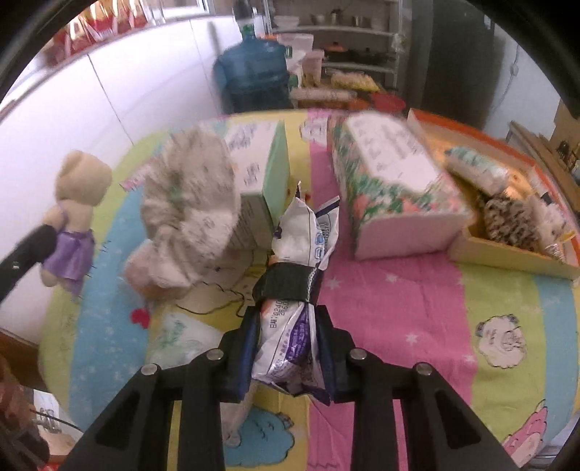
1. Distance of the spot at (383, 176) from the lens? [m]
0.135 metres
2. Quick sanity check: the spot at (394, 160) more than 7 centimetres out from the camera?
yes
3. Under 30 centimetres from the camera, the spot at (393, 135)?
yes
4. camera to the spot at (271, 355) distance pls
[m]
0.090 metres
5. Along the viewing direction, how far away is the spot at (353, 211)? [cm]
15.1 centimetres
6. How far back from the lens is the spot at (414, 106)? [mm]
1343 millimetres
